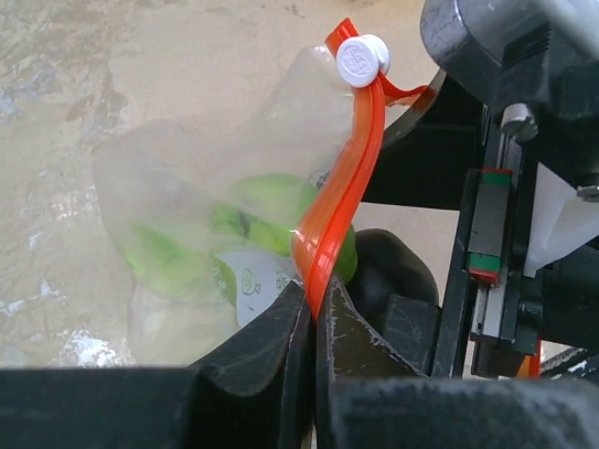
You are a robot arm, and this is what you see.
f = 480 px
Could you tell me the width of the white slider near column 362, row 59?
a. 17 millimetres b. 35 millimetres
a
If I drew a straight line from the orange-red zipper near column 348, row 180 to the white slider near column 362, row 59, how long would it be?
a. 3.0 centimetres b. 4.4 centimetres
b
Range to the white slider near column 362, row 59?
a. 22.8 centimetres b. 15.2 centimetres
b
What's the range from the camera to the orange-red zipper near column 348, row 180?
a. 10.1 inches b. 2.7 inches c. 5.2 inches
c
